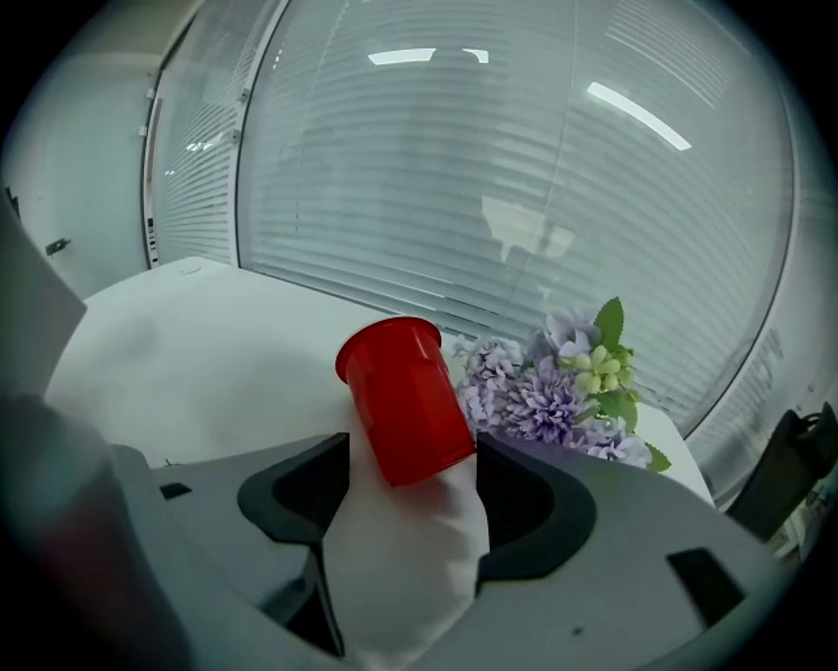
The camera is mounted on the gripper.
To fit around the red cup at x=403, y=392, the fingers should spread 51 mm.
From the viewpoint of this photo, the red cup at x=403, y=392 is 96 mm away.
